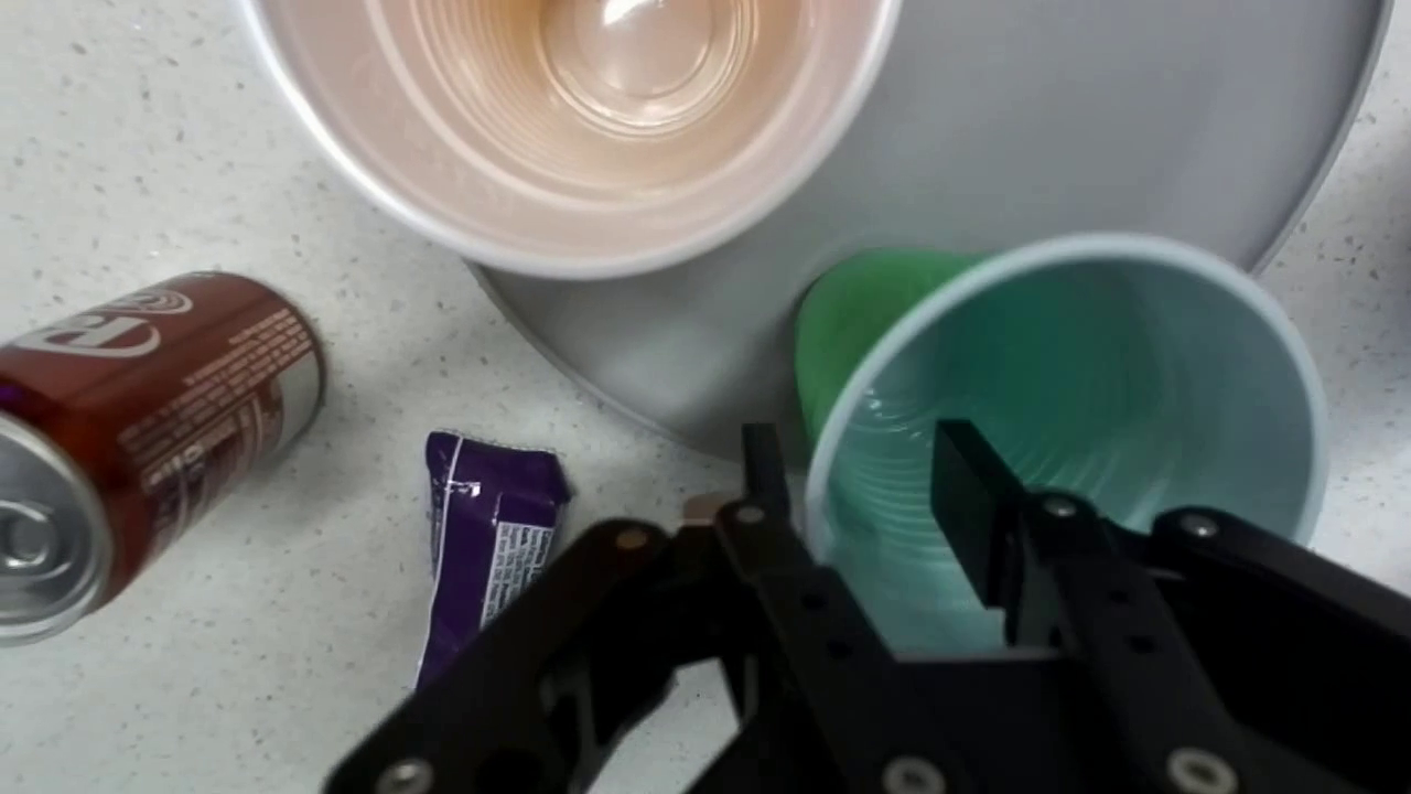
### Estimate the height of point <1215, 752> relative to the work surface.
7.5 inches

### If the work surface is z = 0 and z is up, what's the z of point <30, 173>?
0.0 inches

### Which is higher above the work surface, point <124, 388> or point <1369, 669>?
Point <1369, 669>

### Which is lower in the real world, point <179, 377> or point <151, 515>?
Point <179, 377>

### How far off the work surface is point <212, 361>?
2.1 inches

